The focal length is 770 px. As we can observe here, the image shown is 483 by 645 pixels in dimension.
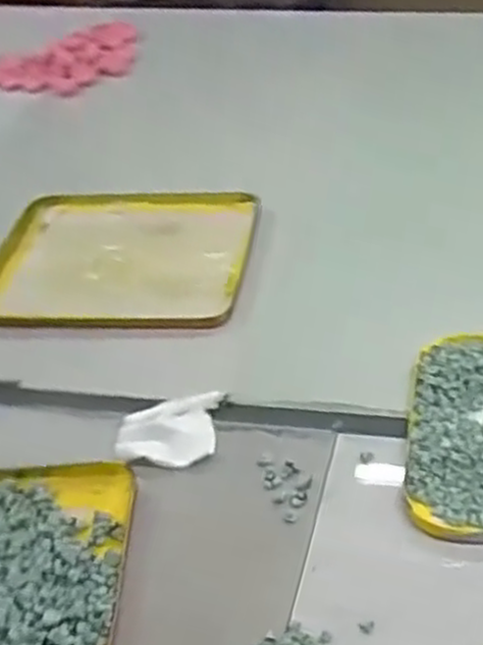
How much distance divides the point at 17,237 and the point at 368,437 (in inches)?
18.51

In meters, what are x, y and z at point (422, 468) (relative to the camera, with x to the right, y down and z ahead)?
(0.132, 0.107, 0.542)

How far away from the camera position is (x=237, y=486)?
56.8cm

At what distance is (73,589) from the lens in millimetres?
513

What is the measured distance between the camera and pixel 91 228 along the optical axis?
0.882 m

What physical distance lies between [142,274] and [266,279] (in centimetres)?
12.3

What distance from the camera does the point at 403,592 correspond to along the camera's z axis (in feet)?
1.559

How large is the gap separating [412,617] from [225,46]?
75.3 centimetres

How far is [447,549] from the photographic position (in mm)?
493

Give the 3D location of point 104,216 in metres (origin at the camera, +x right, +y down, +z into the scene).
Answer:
(-0.139, -0.104, 0.904)

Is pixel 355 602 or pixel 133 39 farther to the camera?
pixel 133 39

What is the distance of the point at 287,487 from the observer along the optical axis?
0.563m

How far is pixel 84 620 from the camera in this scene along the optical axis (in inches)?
19.48

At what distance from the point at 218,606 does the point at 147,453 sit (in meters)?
0.145

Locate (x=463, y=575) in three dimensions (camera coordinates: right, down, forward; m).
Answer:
(0.145, 0.167, 0.474)

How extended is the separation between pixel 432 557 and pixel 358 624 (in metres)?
0.071

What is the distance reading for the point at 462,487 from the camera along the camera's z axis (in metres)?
0.523

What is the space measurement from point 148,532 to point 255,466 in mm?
94

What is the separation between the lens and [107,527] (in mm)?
556
